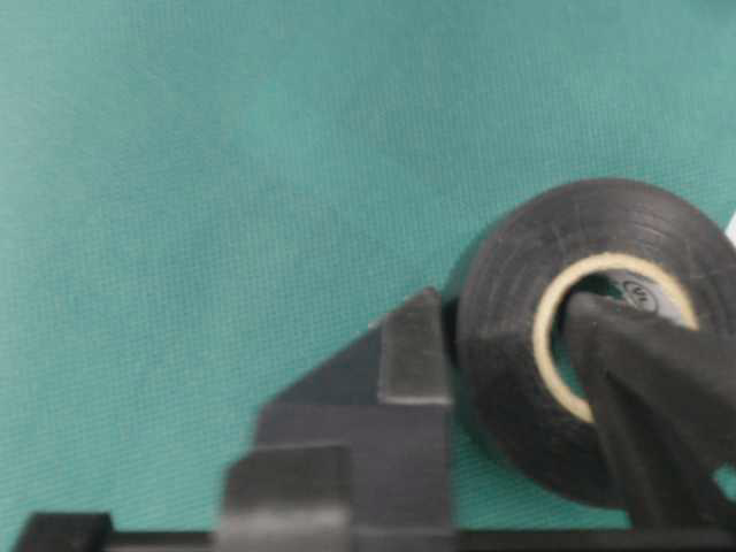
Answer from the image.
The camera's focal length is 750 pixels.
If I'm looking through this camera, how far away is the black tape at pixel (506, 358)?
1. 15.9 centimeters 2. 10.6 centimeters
1.

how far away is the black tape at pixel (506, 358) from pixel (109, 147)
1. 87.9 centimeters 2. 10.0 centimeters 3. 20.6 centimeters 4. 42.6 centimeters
2.

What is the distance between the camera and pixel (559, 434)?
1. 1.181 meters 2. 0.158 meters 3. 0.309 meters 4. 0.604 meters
2.

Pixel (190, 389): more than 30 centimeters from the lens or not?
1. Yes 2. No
2.

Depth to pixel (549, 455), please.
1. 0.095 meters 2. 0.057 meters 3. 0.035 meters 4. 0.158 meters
4.

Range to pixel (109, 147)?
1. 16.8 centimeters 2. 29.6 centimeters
1.

